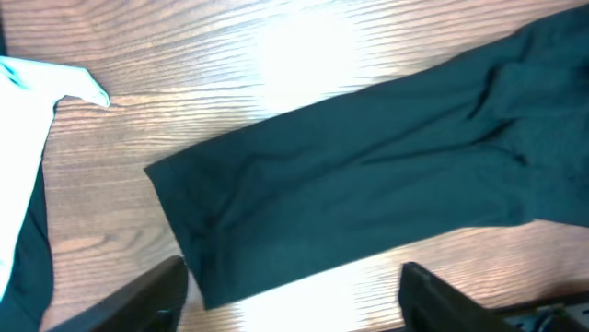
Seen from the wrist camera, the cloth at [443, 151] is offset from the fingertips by 7.8 in to the right.
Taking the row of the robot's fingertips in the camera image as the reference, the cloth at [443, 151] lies above it.
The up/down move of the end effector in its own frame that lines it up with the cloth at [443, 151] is 3.3 in down.
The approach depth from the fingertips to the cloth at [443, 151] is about 11.6 in.
